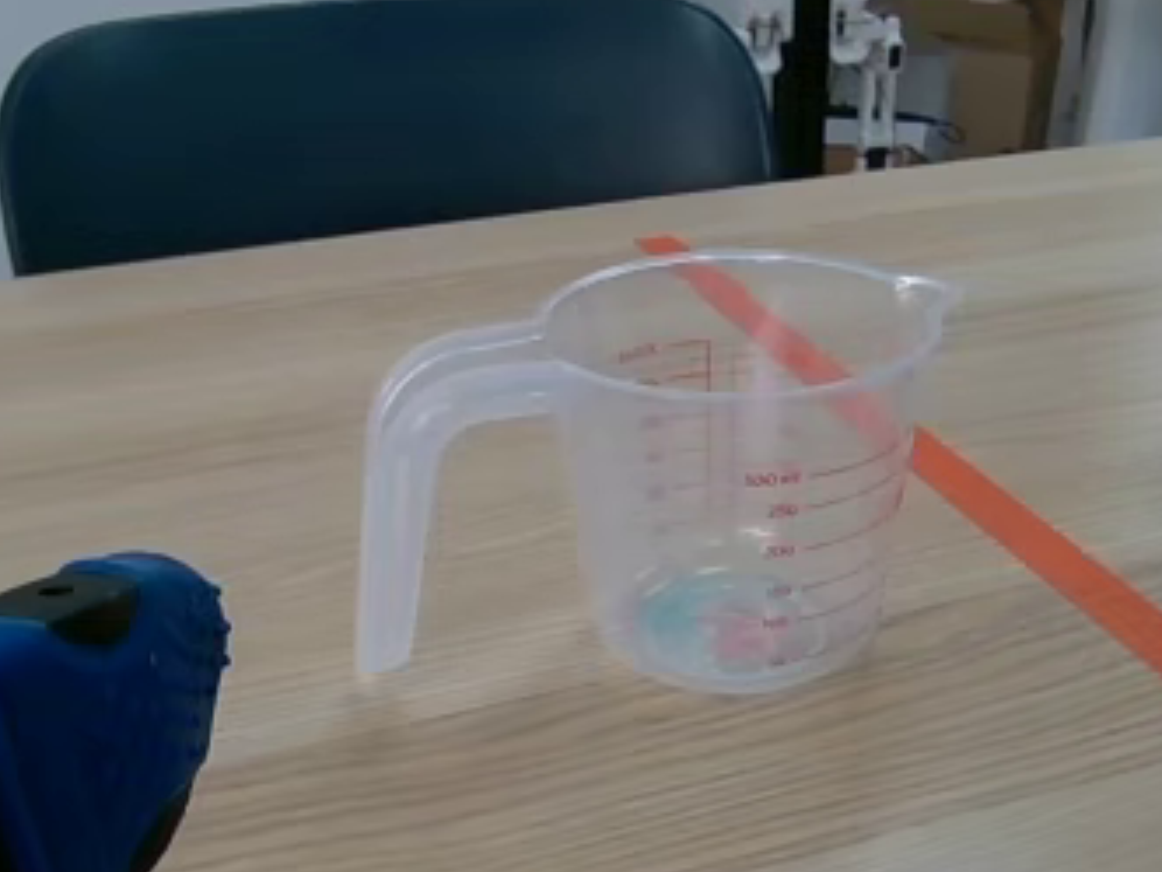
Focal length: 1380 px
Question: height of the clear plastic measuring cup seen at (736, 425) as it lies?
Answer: It's 3.4 in tall.

